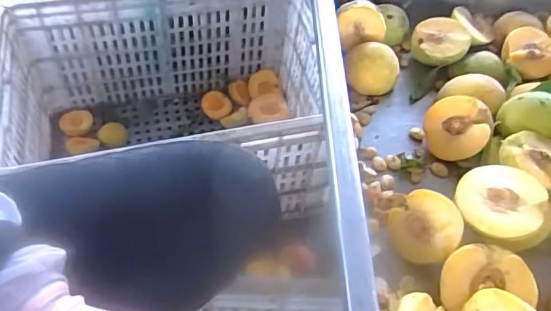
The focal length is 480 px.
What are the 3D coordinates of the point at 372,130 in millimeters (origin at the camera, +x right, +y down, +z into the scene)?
(99, -26, 505)

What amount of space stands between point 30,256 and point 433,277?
0.301m

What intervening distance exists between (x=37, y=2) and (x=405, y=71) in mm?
609

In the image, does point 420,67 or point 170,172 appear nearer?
point 170,172

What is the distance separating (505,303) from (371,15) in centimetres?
32.3

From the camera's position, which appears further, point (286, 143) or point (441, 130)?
point (286, 143)

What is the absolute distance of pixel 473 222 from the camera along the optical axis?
0.390 m

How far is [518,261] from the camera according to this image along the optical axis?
0.372 metres

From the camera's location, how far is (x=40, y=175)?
40.4 cm

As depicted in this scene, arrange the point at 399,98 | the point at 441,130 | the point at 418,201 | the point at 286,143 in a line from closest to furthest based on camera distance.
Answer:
the point at 418,201 → the point at 441,130 → the point at 399,98 → the point at 286,143

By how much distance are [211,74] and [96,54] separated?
238 millimetres

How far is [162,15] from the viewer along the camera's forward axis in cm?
85.8

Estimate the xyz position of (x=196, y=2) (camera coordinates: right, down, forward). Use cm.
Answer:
(-14.1, -27.4, 85.6)

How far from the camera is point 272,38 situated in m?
0.981

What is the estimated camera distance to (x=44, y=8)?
31.11 inches

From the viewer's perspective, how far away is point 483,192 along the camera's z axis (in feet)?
1.320

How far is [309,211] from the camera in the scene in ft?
2.978

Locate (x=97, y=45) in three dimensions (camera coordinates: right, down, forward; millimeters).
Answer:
(-332, -205, 880)

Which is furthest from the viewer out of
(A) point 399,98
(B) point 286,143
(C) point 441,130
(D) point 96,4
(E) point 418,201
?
(D) point 96,4

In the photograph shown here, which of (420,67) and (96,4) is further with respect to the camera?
(96,4)

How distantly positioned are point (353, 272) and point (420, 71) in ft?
0.986

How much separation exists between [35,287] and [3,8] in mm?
676

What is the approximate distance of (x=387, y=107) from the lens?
1.732 ft
